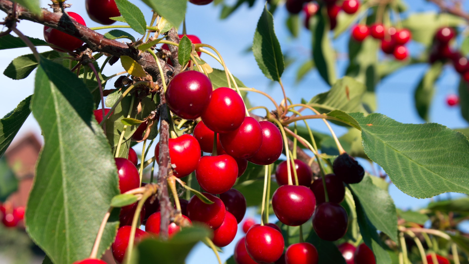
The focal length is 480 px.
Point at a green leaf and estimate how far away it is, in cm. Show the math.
Pixel: (69, 170)
Edges: (60, 66), (74, 260)
Apparent span = sqrt((74 - 60)^2 + (260 - 66)^2) = 195 px
Real span: about 7.6 cm
Distance from the camera = focal length * real span / apparent span = 480 * 7.6 / 195 = 18.7 cm
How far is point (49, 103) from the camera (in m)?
0.192
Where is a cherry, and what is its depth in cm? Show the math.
Pixel: (188, 94)
Edges: (178, 116), (199, 72)
Apparent span = sqrt((199 - 178)^2 + (116 - 72)^2) = 49 px
Real span: about 2.1 cm
Distance from the camera = focal length * real span / apparent span = 480 * 2.1 / 49 = 20.6 cm
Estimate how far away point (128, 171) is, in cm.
20.0
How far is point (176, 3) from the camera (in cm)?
19.1
